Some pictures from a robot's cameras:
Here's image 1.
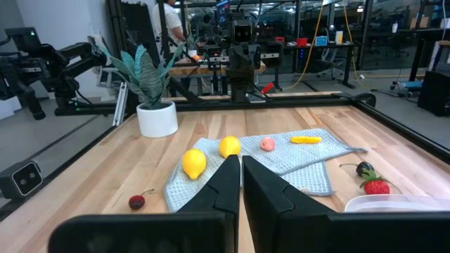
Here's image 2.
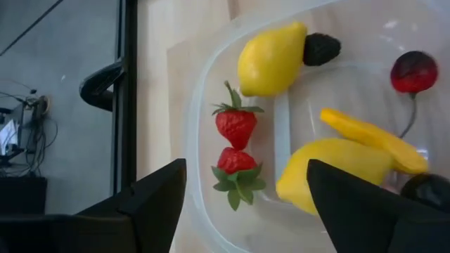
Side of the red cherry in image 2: right.
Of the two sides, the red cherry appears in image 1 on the left.
